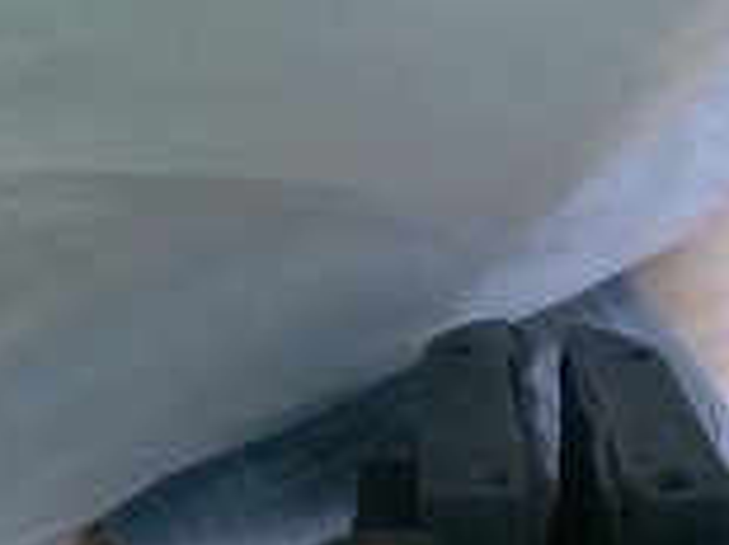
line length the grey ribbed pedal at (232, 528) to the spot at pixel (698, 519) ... 54 millimetres
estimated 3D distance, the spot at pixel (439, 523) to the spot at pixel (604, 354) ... 29 millimetres
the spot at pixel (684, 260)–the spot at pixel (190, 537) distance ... 83 millimetres
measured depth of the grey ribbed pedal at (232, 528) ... 107 millimetres
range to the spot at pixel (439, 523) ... 73 millimetres
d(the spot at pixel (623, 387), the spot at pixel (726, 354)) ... 56 millimetres
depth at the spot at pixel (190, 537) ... 107 millimetres
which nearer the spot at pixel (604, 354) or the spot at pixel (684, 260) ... The spot at pixel (604, 354)
